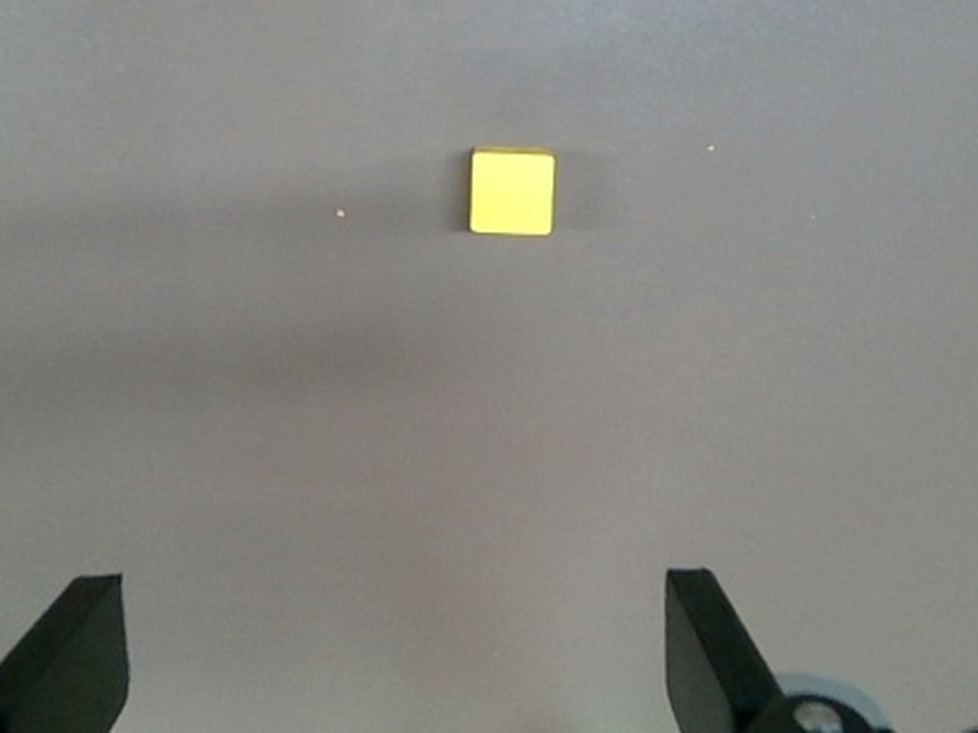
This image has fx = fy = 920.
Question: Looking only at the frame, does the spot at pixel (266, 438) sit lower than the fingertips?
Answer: No.

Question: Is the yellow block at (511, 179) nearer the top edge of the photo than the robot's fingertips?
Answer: Yes.

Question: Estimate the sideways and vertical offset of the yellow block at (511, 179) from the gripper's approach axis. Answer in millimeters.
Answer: Right by 48 mm; up by 59 mm.

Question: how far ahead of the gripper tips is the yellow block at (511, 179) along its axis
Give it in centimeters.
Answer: Approx. 41.1 cm.

